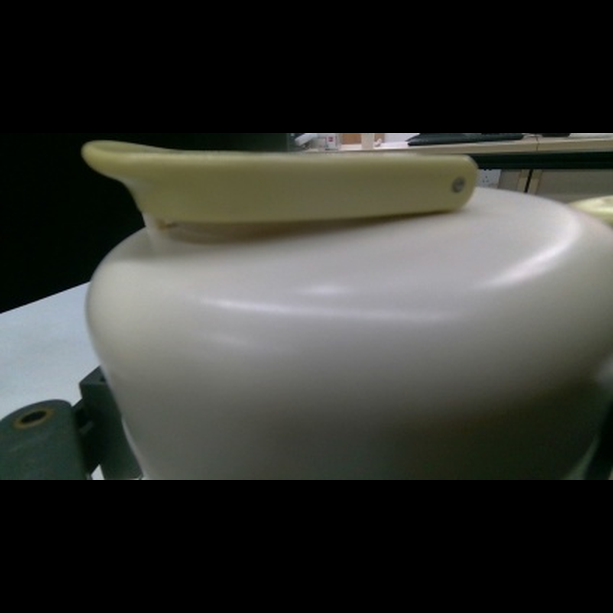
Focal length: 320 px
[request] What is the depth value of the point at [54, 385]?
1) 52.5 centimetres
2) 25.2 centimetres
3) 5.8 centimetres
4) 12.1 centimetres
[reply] 2
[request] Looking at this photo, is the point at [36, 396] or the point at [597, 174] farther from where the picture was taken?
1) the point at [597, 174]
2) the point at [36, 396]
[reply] 1
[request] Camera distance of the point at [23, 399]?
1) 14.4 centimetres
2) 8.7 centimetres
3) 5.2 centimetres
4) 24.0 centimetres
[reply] 4
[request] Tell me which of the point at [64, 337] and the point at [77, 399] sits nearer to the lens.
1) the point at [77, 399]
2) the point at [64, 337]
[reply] 1
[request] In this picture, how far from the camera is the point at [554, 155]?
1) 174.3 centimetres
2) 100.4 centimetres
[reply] 2
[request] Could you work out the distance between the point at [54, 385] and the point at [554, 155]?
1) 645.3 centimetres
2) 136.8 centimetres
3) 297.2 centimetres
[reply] 2
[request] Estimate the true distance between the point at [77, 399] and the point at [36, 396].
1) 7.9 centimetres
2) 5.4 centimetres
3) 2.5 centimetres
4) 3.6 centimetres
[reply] 4
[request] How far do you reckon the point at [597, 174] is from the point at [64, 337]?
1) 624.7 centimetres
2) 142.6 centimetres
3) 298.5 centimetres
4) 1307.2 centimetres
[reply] 2
